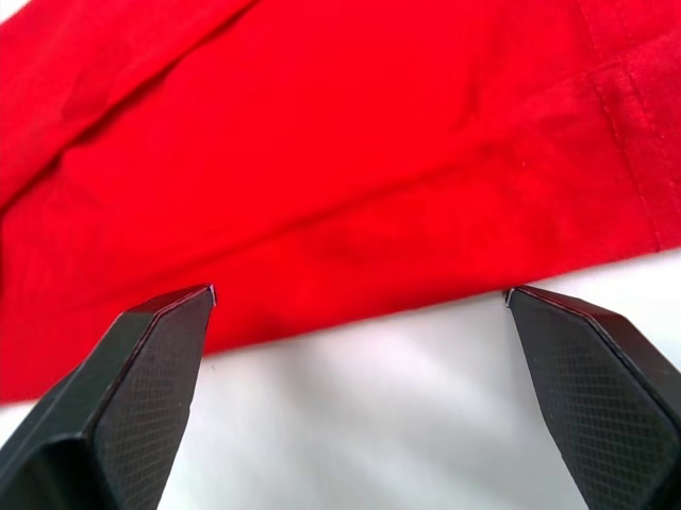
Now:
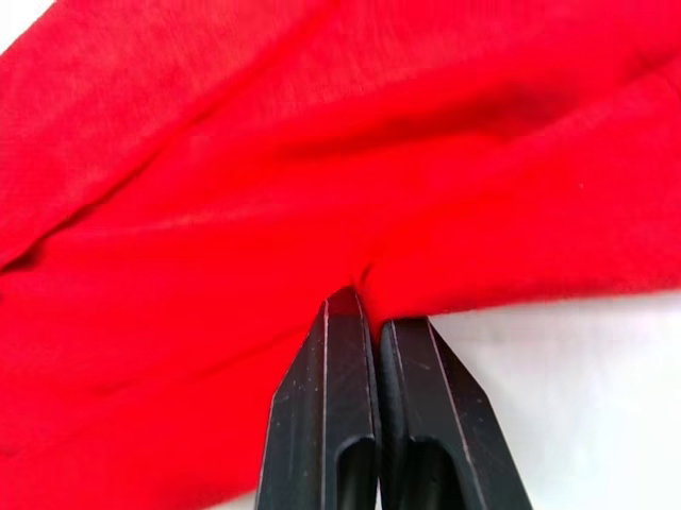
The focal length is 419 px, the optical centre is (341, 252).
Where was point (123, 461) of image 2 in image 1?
[155, 261]
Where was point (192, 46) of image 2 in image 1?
out of view
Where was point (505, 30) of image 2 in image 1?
out of view
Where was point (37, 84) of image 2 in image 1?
out of view
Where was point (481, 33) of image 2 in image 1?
out of view
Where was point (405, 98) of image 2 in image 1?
out of view
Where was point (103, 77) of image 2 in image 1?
out of view
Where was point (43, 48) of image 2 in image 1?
out of view
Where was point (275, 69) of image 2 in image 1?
out of view
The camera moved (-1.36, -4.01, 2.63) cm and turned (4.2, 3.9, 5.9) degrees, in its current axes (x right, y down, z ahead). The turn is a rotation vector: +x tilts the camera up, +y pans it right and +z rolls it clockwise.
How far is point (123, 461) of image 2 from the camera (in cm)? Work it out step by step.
In image 1: (155, 261)
Lens distortion: small
Without the rotation = (155, 261) rotated by (-4.2, -3.9, -5.9) degrees = (122, 314)
Shift in y = 314 - 461 = -147 px
Pixels from centre = 314 - 252 = 62 px
Depth = (focal length * move down - pixels from centre * move ahead) / shift = (419 * (-4.01) - 62 * 2.63) / (-147) = (-1680.19 - 163.06) / (-147) = -1843.25 / (-147) = 12.5 cm
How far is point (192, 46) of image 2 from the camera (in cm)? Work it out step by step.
In image 1: out of view, so can't triangulate
Depth ≈ 12.3 cm
